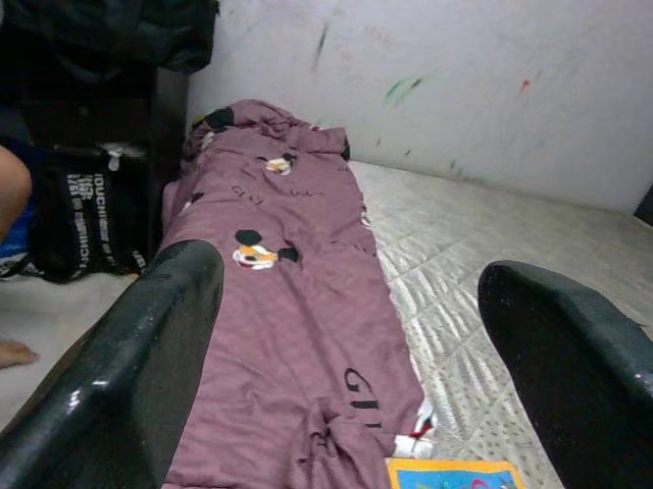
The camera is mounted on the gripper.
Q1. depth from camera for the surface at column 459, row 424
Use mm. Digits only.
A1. 570

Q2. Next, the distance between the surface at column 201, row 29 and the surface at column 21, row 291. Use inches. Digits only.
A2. 32.4

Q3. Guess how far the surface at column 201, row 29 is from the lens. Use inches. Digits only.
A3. 37.5

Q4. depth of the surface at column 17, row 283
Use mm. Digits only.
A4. 1118

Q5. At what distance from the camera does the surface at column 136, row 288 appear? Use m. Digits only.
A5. 0.073

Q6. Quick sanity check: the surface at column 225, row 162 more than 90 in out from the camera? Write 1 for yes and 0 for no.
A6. 0

